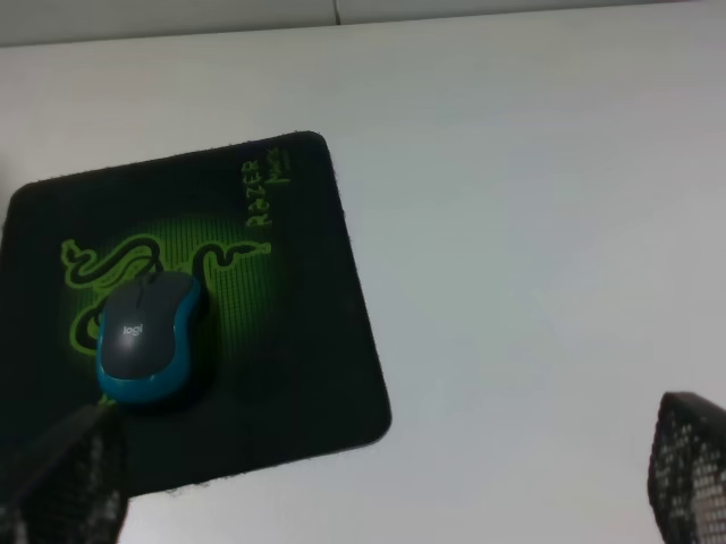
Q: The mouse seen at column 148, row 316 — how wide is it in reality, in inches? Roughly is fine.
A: About 2 in.
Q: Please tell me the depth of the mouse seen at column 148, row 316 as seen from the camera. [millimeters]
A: Somewhere near 402 mm.
